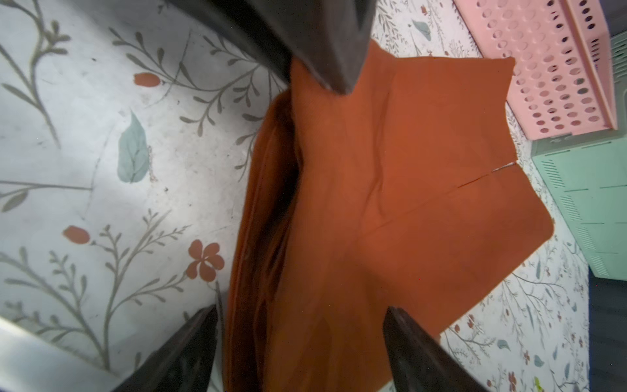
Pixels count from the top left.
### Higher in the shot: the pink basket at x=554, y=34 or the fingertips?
The pink basket at x=554, y=34

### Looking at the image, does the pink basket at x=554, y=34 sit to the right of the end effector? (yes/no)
Yes

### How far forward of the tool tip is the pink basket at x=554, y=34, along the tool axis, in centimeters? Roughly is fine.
25 centimeters

